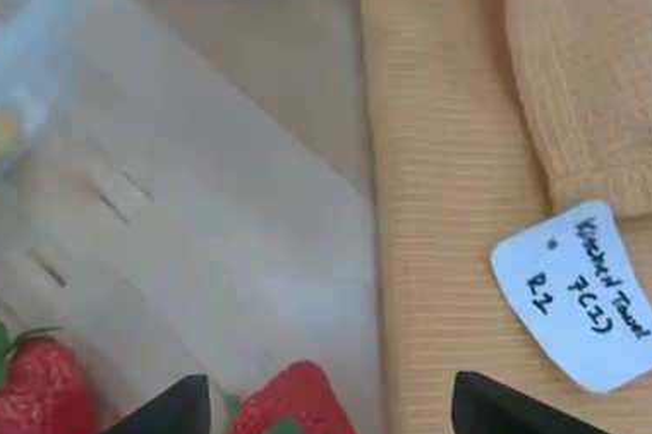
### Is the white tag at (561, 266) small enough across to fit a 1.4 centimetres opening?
No.

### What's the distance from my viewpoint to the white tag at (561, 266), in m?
0.155 metres.

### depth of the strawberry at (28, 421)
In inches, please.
5.3 inches.

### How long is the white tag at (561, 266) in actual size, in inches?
1.9 inches.

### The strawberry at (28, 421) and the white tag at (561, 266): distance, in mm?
146 millimetres.

